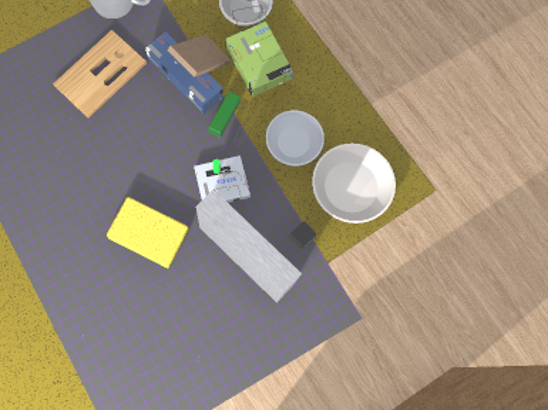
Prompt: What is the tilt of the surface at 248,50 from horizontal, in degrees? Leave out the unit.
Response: 0

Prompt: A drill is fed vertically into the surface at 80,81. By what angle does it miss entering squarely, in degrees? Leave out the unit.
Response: 0

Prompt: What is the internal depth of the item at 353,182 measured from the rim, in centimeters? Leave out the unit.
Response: 2.4

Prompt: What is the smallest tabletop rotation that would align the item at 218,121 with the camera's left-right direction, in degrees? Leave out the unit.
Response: 63

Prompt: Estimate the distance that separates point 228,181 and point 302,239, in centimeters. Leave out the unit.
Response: 14.6

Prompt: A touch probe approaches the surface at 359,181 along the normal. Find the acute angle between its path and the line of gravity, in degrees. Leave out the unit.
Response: 0

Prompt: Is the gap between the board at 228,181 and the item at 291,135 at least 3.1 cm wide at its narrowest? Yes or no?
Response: yes

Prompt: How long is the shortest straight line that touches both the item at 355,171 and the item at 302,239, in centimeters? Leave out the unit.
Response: 3.4

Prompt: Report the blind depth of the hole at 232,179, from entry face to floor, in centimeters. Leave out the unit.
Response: 0.6

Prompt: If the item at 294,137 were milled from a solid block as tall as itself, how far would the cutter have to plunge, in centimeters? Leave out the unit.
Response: 2.2

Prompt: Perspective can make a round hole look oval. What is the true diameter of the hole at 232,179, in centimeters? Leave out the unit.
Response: 2.9

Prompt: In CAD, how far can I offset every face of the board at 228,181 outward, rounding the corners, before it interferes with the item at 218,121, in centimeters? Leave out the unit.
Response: 4.0

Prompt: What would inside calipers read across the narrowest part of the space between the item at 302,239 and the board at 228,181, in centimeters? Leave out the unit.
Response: 8.5

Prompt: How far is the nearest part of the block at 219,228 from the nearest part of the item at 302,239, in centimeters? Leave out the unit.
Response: 5.1

